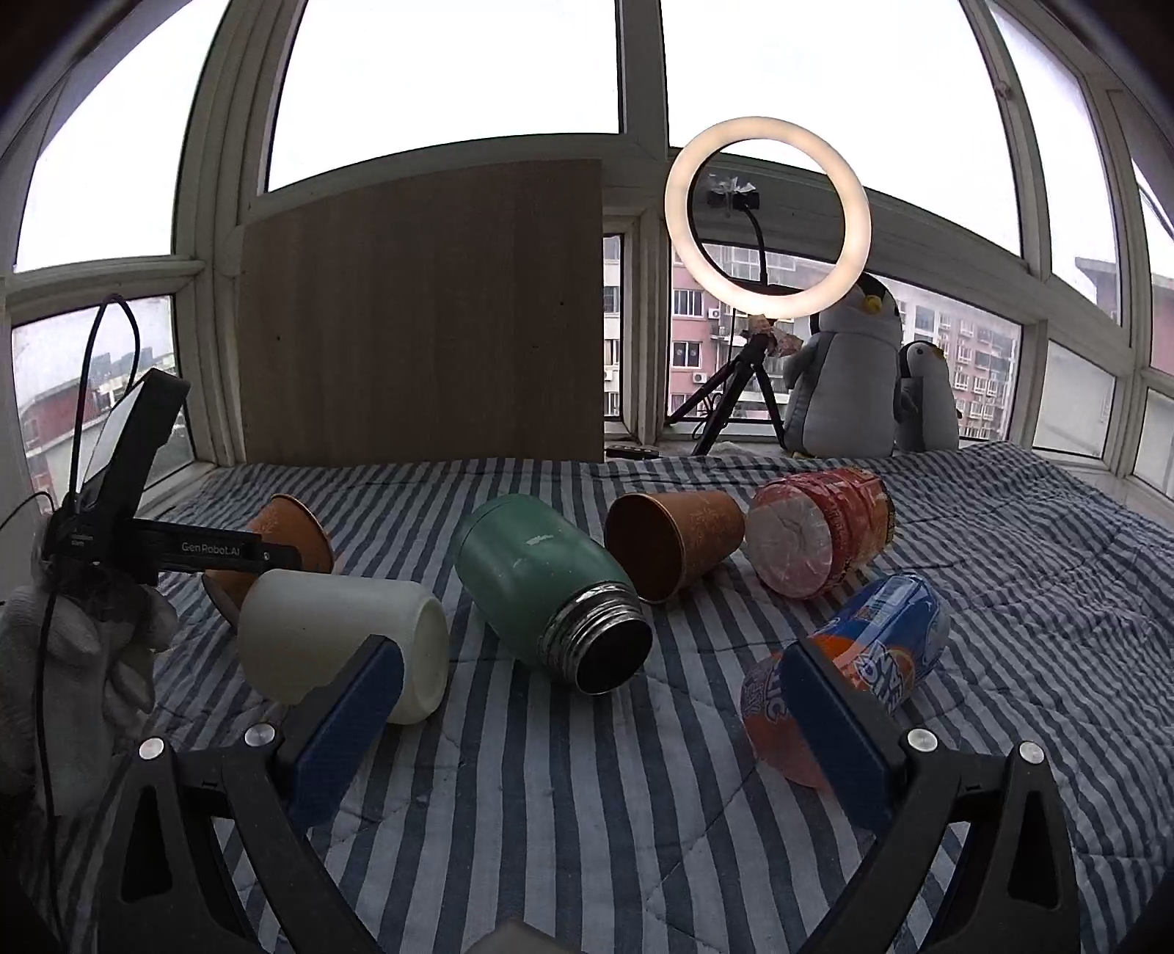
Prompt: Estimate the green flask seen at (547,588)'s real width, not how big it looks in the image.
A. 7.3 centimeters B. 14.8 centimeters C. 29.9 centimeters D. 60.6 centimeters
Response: A

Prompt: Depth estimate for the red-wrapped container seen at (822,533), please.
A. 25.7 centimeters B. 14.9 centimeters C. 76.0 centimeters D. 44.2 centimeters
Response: A

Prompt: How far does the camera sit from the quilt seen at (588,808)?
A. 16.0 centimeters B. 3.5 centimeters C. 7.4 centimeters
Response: A

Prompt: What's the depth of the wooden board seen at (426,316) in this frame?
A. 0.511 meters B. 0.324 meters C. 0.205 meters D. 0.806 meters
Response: A

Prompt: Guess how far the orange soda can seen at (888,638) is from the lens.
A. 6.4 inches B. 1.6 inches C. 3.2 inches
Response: A

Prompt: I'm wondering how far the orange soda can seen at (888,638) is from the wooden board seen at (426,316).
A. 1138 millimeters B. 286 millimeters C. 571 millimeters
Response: C

